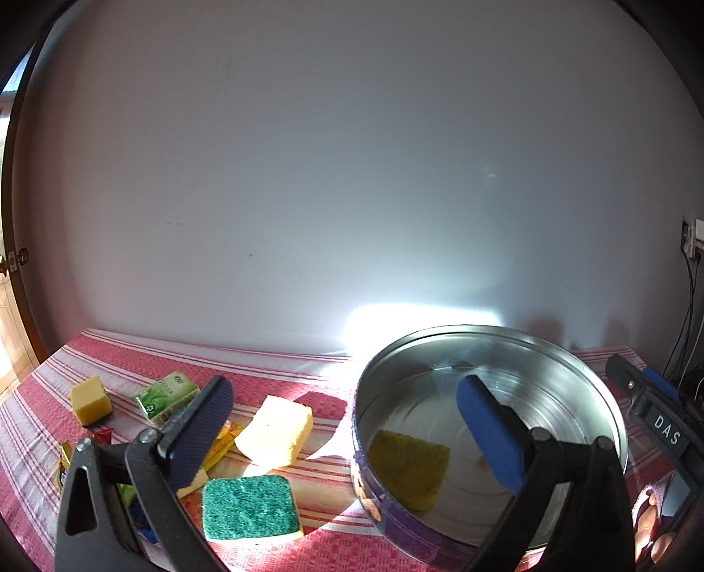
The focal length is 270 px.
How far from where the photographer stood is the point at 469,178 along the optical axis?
257 mm

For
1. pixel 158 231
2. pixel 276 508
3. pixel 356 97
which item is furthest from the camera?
pixel 158 231

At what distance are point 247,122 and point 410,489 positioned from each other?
40.5 centimetres

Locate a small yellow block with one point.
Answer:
(90, 398)

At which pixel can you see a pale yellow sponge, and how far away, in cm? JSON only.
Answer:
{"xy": [275, 429], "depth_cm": 21.9}

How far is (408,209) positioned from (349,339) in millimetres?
187

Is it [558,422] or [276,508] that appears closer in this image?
[276,508]

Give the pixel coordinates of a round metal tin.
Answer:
[585, 387]

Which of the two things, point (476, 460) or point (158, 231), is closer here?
point (476, 460)

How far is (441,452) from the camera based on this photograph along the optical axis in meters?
0.18

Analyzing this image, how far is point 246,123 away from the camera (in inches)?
10.35

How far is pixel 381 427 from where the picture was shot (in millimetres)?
241

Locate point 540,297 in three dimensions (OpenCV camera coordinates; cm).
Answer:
(27.2, -0.3, 30.1)

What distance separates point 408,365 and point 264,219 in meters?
0.24

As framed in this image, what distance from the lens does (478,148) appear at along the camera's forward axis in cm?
24.0

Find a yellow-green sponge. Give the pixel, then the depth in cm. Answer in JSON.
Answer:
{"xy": [407, 467], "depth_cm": 17.5}

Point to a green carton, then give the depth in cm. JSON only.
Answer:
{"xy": [170, 396], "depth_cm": 23.7}

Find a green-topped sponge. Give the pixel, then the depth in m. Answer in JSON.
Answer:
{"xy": [249, 508], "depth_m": 0.137}

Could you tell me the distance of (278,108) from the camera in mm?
251

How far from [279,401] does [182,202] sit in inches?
11.55

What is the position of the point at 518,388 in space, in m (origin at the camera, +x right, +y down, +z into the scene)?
(0.218, 0.111, 0.274)

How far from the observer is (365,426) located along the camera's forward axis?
0.739ft

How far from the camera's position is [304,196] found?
0.29m
